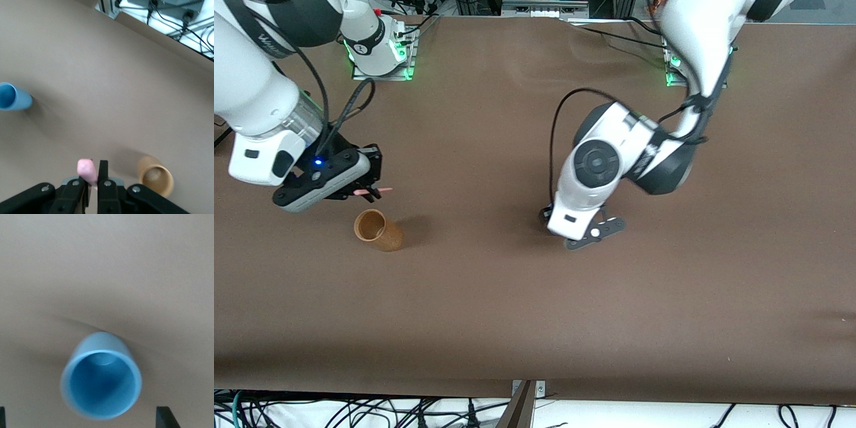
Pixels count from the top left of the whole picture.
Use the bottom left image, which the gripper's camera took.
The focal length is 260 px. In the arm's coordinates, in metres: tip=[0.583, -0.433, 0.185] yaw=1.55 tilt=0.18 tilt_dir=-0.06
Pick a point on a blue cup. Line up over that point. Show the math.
Blue cup: pixel (101, 376)
Spot straight below the gripper: (90, 324)
Gap right in the image ≈ 0.013 m
Gap up in the image ≈ -0.055 m
Image right, in the arm's axes = (cos(yaw), sin(yaw)) = (cos(1.55), sin(1.55)) = (0.021, 1.000)
Image up, in the arm's axes = (-sin(yaw), cos(yaw)) = (-1.000, 0.021)
Move = gap right × image right + gap up × image up = 0.013 × (0.021, 1.000) + (-0.055) × (-1.000, 0.021) = (0.055, 0.012) m
Goal = tip + move = (0.583, -0.433) + (0.055, 0.012) = (0.638, -0.421) m
Distance to move = √(0.055² + 0.012²) = 0.056 m
Already lined up (within 0.02 m)? 0.056 ≥ 0.02, so no
